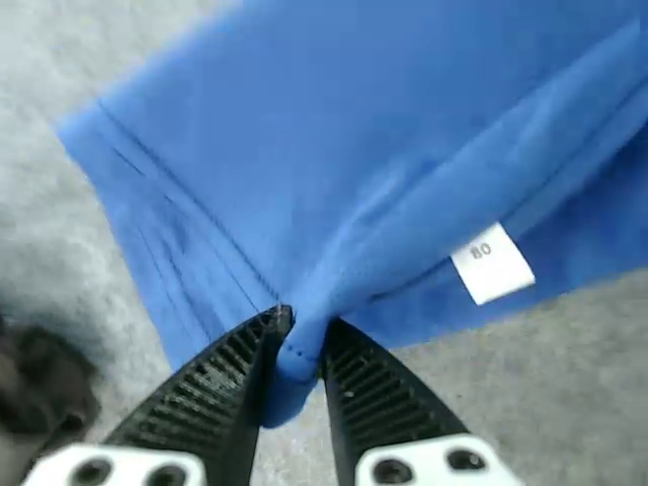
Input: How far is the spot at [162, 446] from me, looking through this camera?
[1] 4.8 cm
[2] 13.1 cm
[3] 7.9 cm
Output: [3] 7.9 cm
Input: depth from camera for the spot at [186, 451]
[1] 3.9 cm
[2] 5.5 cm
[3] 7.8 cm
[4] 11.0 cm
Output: [3] 7.8 cm
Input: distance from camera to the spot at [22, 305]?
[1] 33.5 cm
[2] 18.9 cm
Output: [2] 18.9 cm
